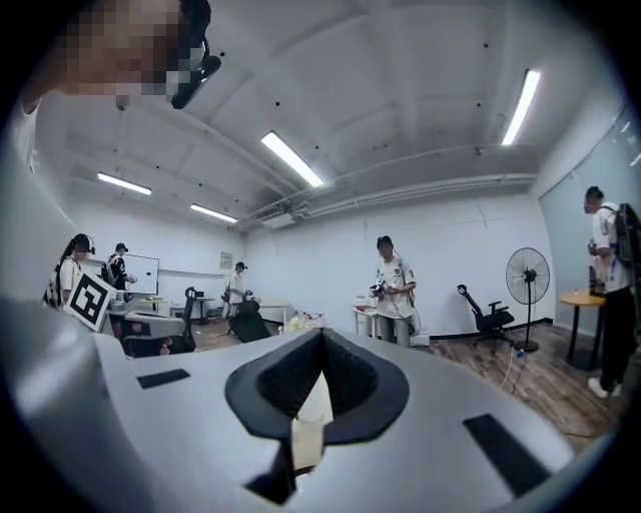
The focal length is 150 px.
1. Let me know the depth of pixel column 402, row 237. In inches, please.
Approximately 111 in.
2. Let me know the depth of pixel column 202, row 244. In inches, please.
Approximately 158 in.
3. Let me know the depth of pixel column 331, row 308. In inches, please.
Approximately 130 in.
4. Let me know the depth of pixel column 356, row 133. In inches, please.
Approximately 91 in.
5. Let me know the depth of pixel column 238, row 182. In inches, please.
Approximately 123 in.
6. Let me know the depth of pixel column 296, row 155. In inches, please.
Approximately 70 in.
